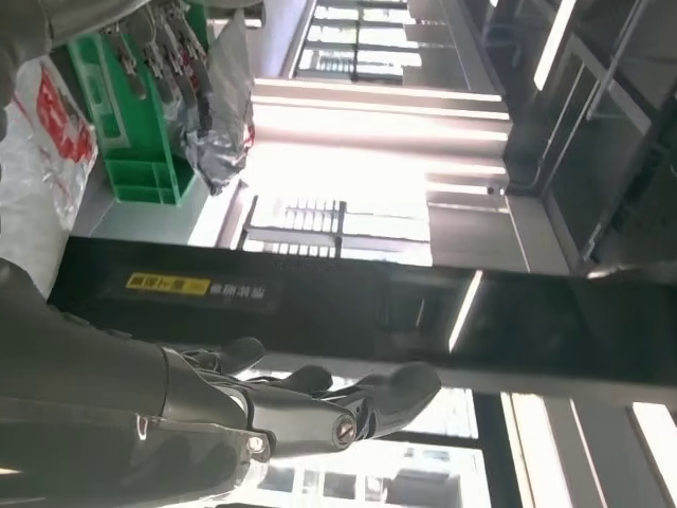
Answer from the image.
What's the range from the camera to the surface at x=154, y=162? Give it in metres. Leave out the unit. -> 0.69
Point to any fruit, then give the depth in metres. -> no fruit in view
